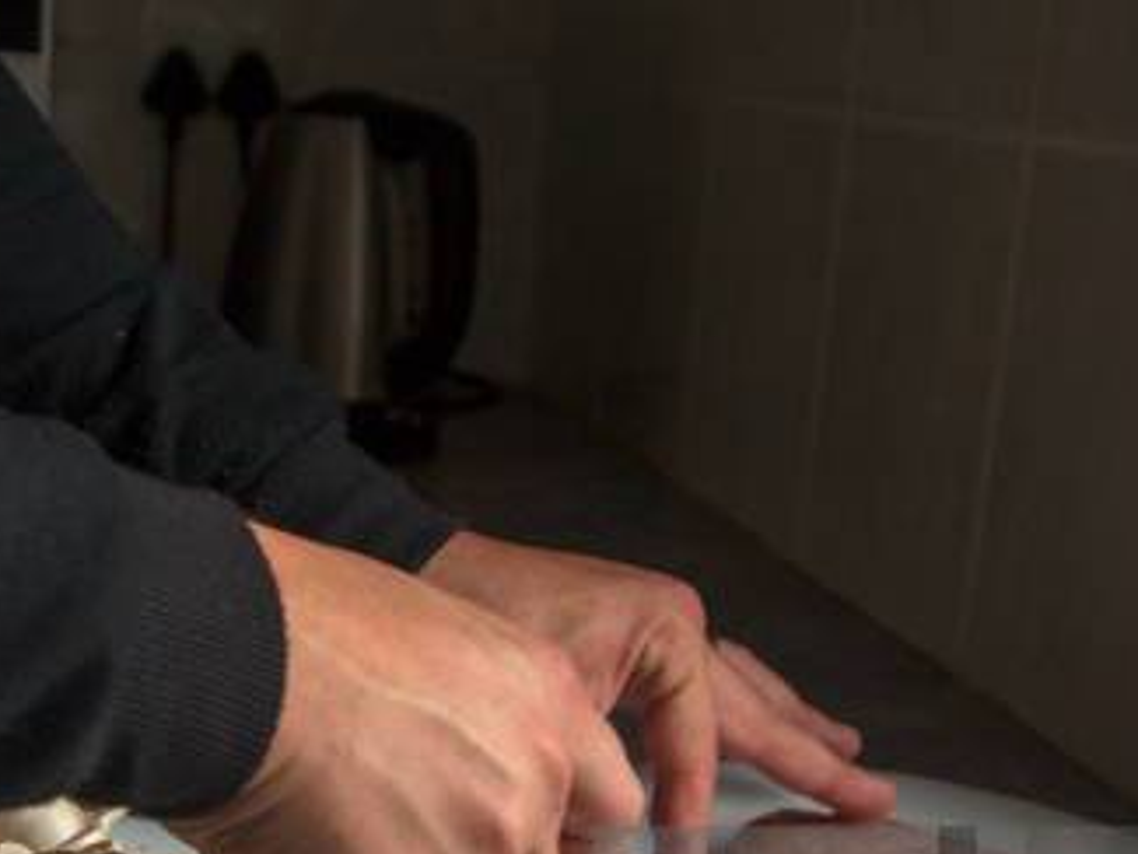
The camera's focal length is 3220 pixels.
[INFO] point (1052, 204) camera range: 1.302 m
[INFO] depth to the sleeve cuff at (194, 652): 0.746 m
[INFO] lens-to-point (19, 313) distance: 1.136 m
[INFO] depth to point (71, 645): 0.726 m
[INFO] estimated depth of point (369, 596): 0.812 m
[INFO] the sleeve cuff at (194, 652)–point (19, 313) distance: 0.419 m
